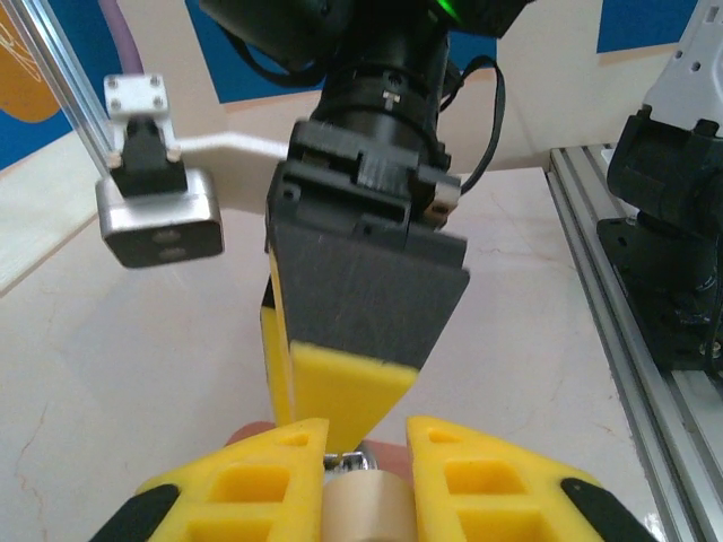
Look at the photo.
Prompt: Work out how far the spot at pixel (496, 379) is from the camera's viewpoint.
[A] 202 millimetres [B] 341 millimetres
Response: [B]

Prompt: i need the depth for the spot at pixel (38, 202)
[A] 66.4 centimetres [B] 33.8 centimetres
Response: [A]

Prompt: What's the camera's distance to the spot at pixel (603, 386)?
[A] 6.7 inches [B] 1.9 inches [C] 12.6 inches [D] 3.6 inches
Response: [C]

